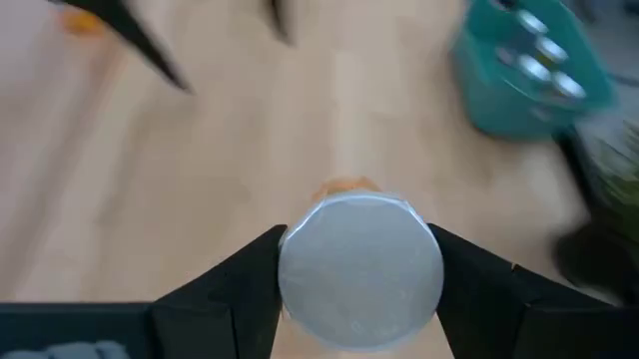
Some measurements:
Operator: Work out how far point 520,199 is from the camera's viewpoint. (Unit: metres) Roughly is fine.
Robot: Around 0.36 metres
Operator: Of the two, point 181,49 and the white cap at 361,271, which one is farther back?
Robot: Point 181,49
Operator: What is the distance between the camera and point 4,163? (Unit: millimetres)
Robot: Around 268 millimetres
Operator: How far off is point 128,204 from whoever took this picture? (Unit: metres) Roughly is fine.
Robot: Around 0.27 metres
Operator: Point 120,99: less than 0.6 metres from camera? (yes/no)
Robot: Yes
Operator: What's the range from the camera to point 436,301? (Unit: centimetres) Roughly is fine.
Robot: Around 9 centimetres
